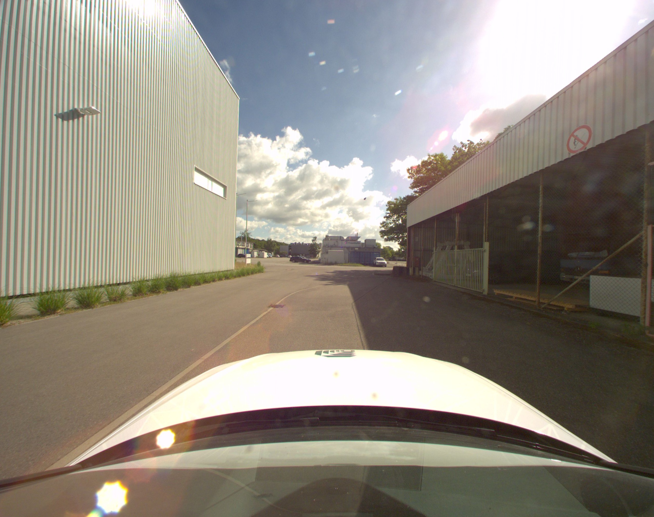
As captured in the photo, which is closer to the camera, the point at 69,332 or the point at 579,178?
the point at 69,332

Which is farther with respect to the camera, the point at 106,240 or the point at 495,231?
the point at 495,231

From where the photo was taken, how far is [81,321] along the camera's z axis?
5.28 metres

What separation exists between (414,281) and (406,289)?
156 inches

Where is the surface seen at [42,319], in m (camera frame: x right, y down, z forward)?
(-6.17, 1.32, 5.23)

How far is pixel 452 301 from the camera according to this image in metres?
8.31

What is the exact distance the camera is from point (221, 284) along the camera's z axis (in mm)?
12160

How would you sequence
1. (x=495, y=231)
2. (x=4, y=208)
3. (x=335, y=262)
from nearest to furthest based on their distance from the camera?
(x=4, y=208) < (x=495, y=231) < (x=335, y=262)

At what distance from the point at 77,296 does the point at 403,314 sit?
8401 millimetres

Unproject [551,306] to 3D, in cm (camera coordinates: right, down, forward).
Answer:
(610, 135, 679)

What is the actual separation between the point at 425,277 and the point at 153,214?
16.4 meters

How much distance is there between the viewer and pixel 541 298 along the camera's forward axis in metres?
7.15

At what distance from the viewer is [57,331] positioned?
4.63 metres

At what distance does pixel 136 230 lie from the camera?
10.7 metres

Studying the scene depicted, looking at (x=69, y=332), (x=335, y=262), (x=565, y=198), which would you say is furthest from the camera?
(x=335, y=262)

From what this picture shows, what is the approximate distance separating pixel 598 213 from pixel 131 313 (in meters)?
24.9

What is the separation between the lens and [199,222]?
15424 mm

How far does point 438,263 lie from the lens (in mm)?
14203

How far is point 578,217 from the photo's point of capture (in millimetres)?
17355

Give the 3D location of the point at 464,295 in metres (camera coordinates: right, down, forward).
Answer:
(5.11, 1.47, 9.40)

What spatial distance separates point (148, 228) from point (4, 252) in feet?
16.1

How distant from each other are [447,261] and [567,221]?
47.4 feet
